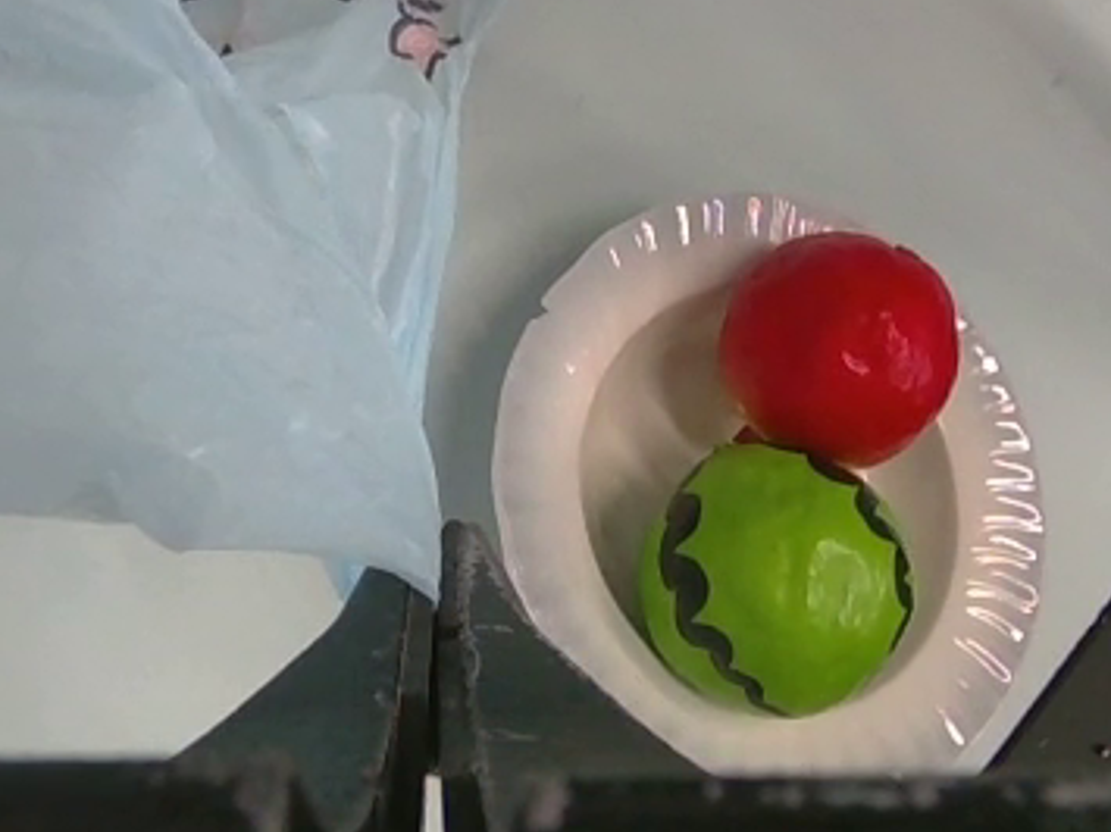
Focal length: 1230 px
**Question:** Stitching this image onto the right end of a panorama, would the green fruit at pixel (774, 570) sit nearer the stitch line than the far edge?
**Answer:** no

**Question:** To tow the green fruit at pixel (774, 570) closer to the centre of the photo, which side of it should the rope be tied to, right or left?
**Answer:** left

